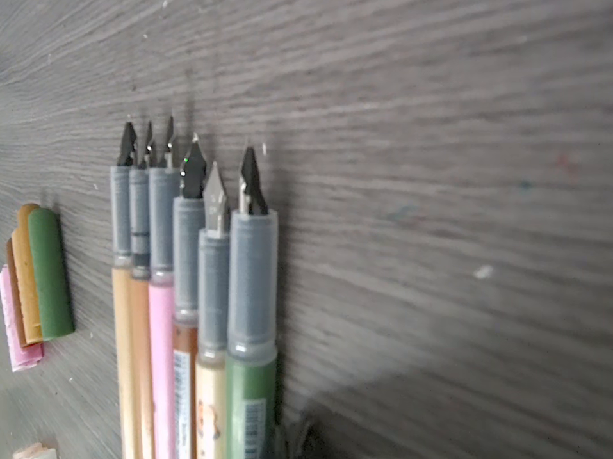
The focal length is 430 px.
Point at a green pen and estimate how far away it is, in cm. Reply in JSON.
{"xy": [253, 222], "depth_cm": 9.1}
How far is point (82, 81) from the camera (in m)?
0.178
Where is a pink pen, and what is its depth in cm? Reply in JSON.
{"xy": [164, 177], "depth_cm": 11.4}
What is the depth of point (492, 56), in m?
0.063
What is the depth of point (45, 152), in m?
0.220
